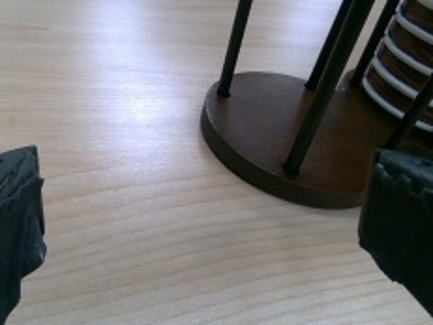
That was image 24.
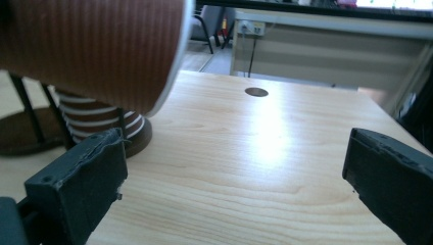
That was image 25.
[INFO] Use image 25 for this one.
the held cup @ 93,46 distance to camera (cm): 10
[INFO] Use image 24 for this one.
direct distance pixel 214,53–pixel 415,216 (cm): 24
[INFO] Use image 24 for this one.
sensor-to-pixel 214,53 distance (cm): 30
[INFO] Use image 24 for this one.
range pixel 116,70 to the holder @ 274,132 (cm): 11
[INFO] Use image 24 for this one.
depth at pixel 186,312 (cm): 14
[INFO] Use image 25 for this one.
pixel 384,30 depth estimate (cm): 133
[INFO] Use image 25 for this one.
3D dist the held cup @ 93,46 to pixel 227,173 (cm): 20
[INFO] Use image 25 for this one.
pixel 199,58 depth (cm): 308
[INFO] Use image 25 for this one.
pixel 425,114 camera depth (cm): 113
